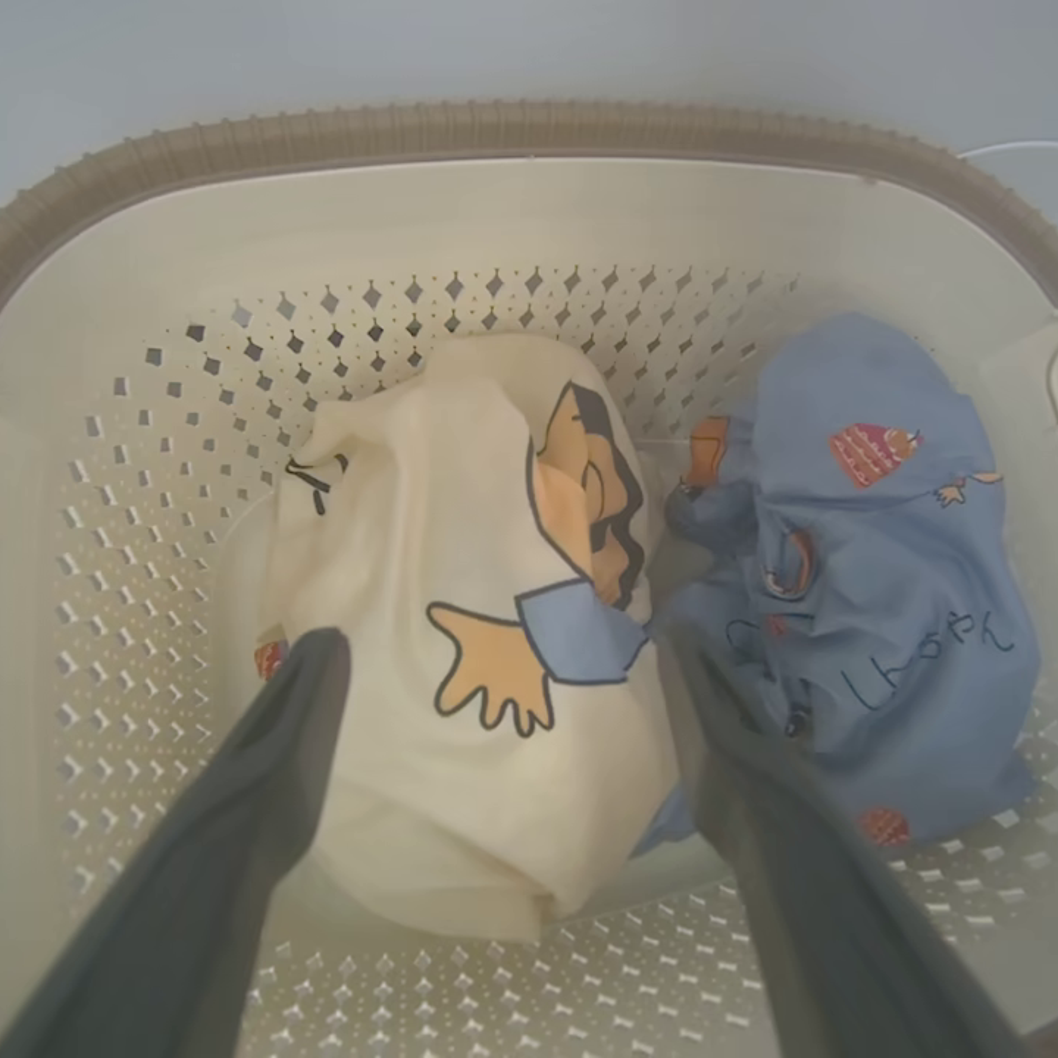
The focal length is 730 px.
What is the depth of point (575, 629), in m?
0.184
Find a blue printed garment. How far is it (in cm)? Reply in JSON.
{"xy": [860, 607], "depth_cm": 20.8}
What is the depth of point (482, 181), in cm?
19.8
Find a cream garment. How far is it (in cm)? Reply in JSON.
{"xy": [462, 501], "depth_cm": 18.5}
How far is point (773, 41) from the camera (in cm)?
18.3
